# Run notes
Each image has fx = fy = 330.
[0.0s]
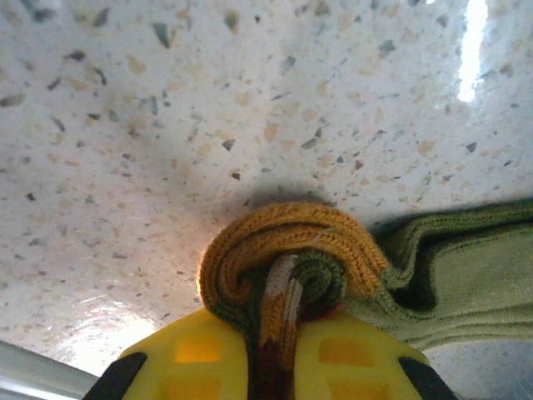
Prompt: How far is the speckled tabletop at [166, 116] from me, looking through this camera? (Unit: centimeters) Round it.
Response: 6

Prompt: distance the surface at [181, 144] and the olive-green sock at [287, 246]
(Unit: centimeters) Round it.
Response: 3

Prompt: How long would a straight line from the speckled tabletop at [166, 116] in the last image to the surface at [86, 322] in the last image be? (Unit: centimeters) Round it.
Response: 8

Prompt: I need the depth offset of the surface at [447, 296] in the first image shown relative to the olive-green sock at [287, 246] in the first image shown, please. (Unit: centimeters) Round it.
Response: 3

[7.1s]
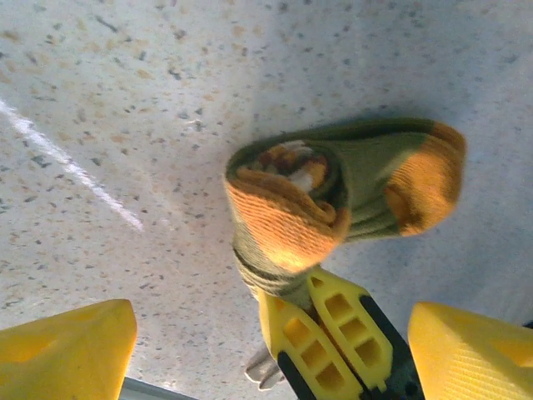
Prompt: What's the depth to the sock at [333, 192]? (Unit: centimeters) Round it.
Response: 13

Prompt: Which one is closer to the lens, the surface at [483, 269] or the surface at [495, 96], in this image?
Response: surface at [495, 96]

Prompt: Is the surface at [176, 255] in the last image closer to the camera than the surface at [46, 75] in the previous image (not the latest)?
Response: no

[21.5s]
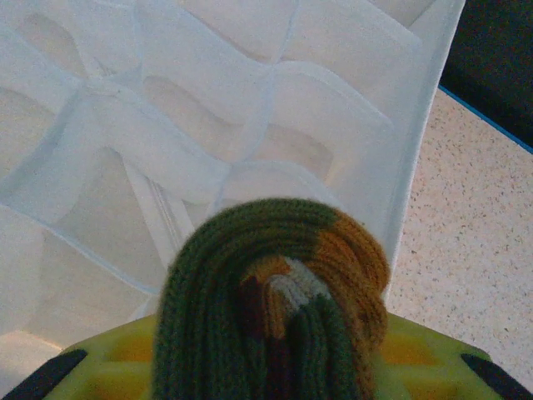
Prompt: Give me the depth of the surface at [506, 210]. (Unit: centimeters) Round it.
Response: 31

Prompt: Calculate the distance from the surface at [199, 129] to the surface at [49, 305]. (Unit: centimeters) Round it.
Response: 14

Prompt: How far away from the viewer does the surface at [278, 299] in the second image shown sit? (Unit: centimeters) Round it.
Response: 15

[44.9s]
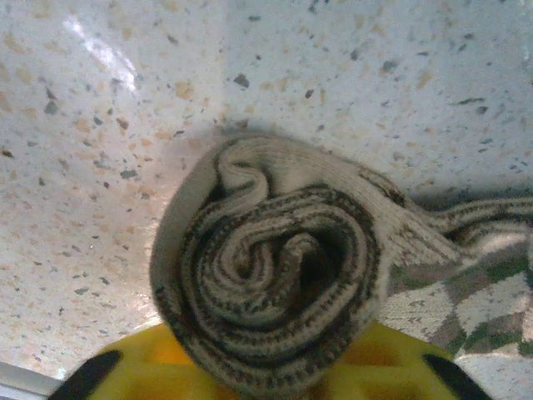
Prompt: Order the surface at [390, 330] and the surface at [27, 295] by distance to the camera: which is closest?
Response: surface at [390, 330]

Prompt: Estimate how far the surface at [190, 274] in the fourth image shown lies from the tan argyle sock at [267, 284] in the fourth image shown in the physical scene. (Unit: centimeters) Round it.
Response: 2

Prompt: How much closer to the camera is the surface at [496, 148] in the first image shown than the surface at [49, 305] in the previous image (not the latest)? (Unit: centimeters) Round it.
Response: 11

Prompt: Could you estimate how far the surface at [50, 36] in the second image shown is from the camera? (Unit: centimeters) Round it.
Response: 9

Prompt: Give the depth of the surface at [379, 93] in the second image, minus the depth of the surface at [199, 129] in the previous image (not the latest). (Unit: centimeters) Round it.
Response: -8

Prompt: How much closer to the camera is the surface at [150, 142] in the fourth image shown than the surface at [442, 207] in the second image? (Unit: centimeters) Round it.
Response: 10

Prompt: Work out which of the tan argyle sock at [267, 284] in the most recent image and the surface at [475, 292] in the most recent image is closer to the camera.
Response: tan argyle sock at [267, 284] in the most recent image

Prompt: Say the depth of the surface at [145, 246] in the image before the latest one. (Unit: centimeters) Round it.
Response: 20

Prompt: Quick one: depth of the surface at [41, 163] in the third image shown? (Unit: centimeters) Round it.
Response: 20

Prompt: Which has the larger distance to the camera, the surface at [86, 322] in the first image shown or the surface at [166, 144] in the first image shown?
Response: surface at [86, 322] in the first image shown

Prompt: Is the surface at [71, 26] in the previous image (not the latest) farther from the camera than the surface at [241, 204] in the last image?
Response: yes

